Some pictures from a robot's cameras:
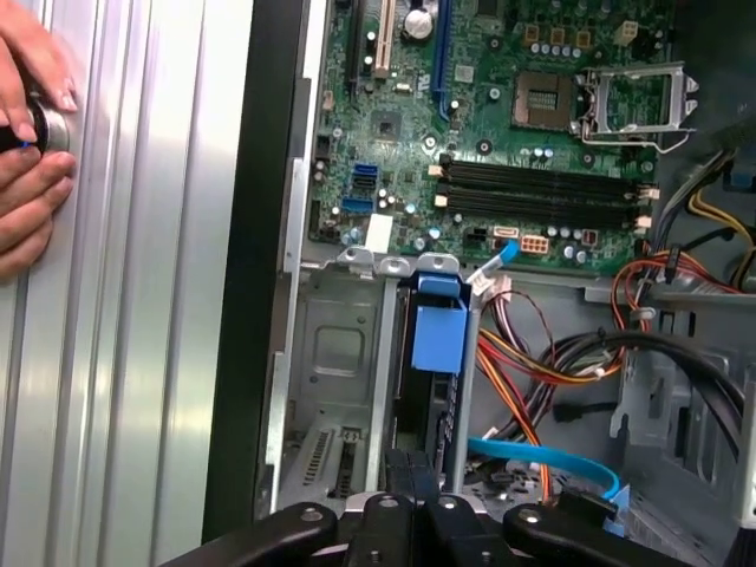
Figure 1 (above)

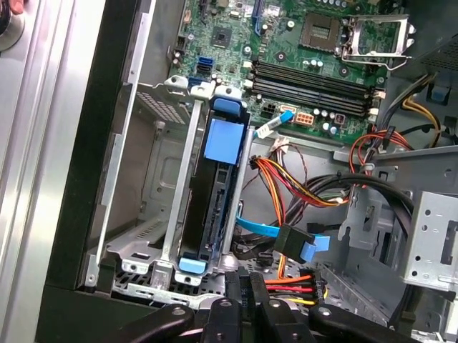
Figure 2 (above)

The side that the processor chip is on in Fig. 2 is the right.
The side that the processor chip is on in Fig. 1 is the right.
